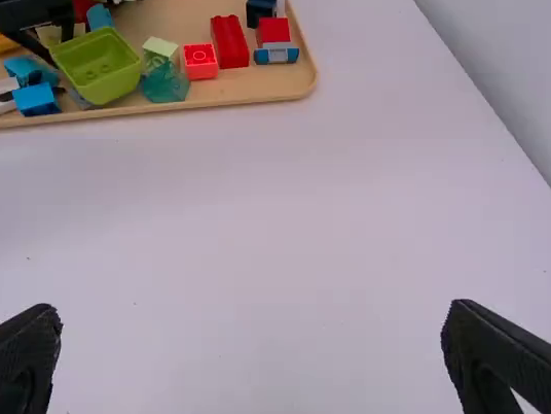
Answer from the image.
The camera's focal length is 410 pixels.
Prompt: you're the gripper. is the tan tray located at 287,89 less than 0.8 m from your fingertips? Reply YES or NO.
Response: YES

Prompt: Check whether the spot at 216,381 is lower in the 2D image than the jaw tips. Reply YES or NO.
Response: YES

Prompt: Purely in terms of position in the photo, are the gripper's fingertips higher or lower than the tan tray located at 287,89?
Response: lower

